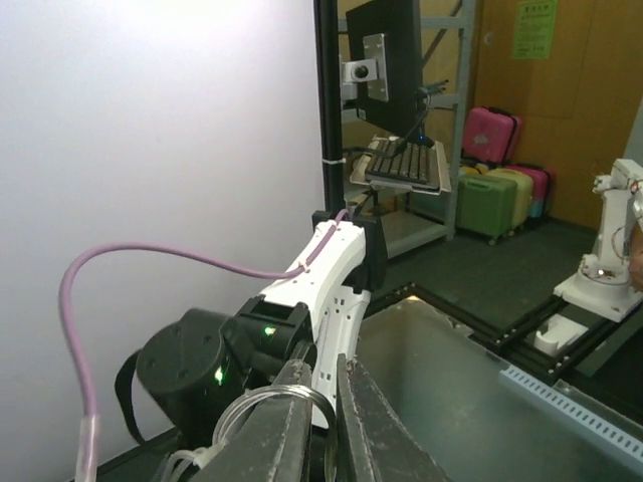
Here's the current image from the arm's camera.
the surface at (612, 185) distance from lens	86 cm
which nearer the surface at (343, 289) or the surface at (588, 392)	the surface at (343, 289)
the surface at (432, 118) range from camera	308 cm
